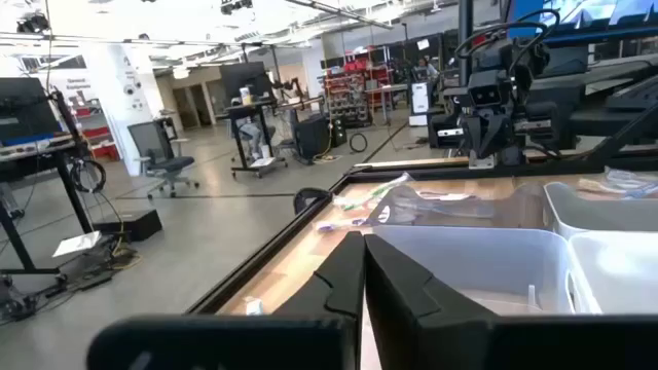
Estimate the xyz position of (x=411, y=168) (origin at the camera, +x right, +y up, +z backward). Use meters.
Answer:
(0.198, 0.048, -0.826)

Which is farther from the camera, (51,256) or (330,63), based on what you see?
(330,63)

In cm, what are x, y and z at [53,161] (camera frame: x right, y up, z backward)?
(-192.6, 17.8, -228.2)

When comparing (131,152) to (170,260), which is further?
(131,152)

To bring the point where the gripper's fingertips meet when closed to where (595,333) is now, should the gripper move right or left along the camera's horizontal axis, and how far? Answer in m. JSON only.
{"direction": "right", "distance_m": 0.018}

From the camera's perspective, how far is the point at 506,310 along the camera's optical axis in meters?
0.332

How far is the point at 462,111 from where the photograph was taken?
1.861 ft

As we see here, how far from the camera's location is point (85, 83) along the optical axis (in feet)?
13.388

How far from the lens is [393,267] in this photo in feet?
0.259

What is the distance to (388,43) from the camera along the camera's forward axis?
195.60 inches

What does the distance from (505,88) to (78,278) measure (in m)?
2.855

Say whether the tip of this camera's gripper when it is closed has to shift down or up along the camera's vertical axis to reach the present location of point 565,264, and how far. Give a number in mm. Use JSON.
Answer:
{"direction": "down", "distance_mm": 48}

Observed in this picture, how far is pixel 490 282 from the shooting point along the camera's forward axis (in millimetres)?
360

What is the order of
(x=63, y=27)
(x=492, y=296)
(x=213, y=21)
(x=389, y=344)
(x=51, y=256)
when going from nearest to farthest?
(x=389, y=344)
(x=492, y=296)
(x=51, y=256)
(x=63, y=27)
(x=213, y=21)

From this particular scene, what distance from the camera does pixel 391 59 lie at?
190.14 inches

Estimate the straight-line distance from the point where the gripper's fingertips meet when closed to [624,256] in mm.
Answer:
319

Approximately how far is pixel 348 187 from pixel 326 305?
750 mm

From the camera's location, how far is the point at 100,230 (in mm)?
2784

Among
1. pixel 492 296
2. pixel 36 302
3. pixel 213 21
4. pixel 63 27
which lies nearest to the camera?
pixel 492 296

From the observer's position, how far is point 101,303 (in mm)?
2007

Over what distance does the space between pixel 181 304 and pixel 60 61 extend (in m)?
3.769

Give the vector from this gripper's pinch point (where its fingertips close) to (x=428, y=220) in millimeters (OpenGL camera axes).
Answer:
(151, -36, -446)

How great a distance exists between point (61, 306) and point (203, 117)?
370.8 cm

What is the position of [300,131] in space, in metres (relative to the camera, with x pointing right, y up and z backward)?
(-0.371, 0.675, -3.989)

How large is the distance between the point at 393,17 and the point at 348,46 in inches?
30.17

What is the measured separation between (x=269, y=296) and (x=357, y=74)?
4.811 m

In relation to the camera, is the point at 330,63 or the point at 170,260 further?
the point at 330,63
